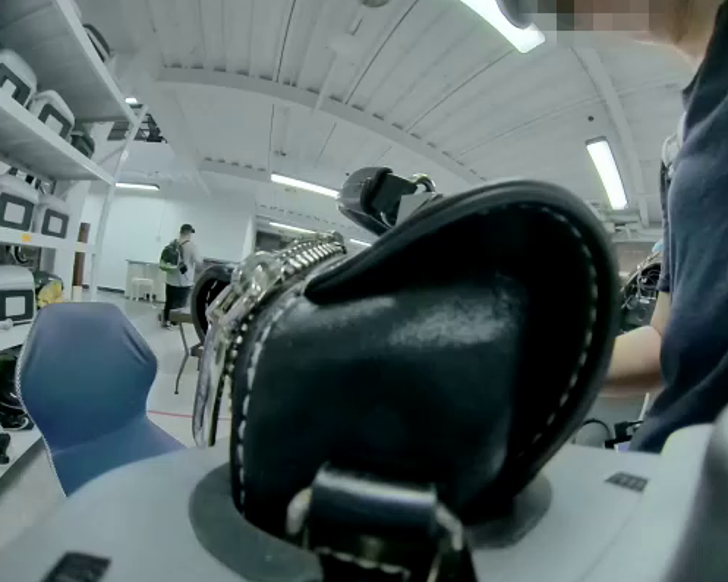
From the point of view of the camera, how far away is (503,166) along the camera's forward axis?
2415 mm

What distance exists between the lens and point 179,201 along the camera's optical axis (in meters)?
3.766

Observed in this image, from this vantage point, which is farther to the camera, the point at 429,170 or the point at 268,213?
the point at 268,213

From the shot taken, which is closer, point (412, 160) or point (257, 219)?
point (412, 160)

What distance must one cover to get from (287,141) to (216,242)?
2.842 metres

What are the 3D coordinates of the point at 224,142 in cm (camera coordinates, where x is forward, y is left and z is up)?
(267.4, 202.6, 223.4)

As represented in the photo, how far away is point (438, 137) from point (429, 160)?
0.974 ft

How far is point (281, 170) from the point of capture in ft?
11.366

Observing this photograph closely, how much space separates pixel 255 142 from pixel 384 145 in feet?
5.955

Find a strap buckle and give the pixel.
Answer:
[377, 535]

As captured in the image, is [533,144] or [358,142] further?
[358,142]

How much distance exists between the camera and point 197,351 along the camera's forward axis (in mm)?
1479

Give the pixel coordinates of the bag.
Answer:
(434, 367)

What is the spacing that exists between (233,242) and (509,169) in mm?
5203

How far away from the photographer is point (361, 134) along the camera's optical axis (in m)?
2.448

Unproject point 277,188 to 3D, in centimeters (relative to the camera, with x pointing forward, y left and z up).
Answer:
(406.6, 168.9, 205.3)

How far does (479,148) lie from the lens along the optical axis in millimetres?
2260

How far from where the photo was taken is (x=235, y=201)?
14.444 feet

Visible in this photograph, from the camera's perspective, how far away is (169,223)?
3687mm
